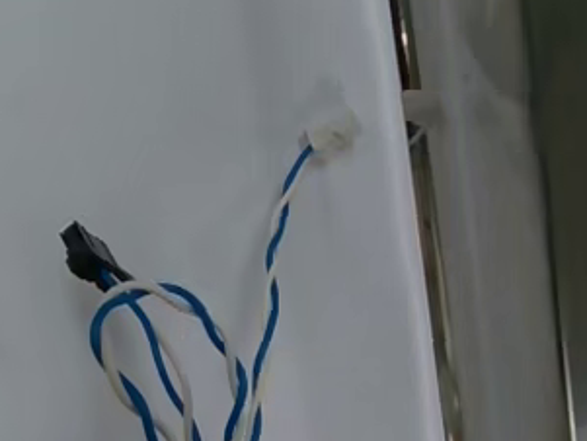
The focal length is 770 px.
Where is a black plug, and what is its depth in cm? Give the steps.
Pixel: (88, 258)
Edges: (66, 226), (108, 288)
Size in pixels = √((108 - 66)² + (288 - 226)²) = 75 px
Physical size ≈ 1.3 cm
Distance = focal length · physical size / size in pixels = 770 · 1.3 / 75 = 13.3 cm
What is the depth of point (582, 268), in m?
0.113
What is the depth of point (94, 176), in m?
0.135
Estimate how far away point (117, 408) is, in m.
0.143
